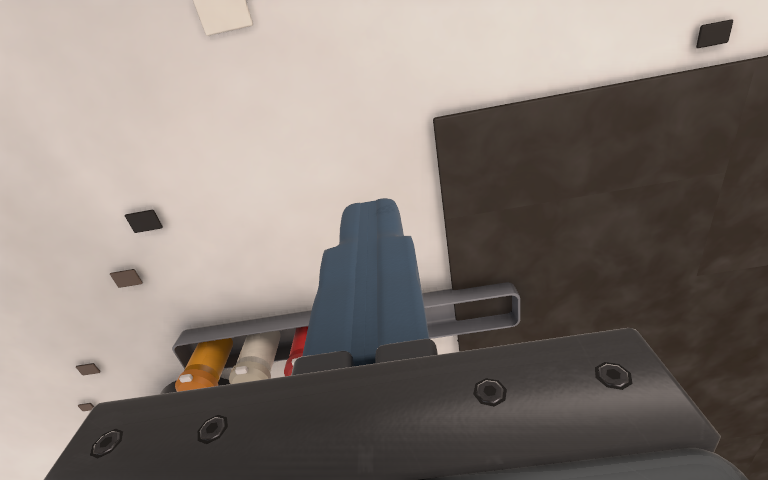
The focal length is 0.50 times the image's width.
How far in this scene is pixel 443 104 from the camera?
0.35 metres

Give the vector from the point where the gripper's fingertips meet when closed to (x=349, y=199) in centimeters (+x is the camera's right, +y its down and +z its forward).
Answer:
(-3.1, -3.8, 24.3)

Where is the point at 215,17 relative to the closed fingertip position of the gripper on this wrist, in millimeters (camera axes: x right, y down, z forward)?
(-129, -171, 157)

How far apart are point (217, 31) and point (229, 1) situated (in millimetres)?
25

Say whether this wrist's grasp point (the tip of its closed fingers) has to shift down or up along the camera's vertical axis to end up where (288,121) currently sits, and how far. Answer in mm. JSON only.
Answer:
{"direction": "up", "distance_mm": 103}

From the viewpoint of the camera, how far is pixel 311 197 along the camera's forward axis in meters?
0.39

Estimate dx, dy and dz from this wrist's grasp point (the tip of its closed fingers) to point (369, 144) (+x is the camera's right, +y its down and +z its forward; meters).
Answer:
(-0.010, -0.086, 0.215)

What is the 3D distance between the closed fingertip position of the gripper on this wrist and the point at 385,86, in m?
0.23

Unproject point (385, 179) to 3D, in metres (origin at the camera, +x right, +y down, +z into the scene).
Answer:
(0.001, -0.059, 0.386)

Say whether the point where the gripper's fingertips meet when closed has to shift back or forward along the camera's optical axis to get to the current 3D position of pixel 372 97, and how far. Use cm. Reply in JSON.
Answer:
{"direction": "forward", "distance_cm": 19.3}

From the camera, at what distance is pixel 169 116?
0.35 meters

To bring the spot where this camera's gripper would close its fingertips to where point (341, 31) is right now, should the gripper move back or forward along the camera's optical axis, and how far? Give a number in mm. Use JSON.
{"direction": "forward", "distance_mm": 167}

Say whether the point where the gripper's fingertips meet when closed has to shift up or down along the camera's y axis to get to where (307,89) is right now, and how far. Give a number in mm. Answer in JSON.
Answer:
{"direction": "up", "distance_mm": 127}

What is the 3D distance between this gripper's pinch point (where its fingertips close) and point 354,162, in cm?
23.5

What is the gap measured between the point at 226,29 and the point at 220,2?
18 millimetres

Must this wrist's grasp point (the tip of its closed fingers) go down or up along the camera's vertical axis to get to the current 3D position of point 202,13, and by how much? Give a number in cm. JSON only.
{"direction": "up", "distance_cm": 17.4}

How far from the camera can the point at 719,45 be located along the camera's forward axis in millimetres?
332

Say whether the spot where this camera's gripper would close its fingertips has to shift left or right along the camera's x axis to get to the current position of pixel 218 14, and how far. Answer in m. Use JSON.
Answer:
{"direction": "left", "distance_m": 0.126}

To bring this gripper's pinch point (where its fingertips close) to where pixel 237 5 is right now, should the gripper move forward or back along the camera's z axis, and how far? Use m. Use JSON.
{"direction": "forward", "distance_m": 0.153}

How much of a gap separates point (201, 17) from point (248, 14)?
0.04m
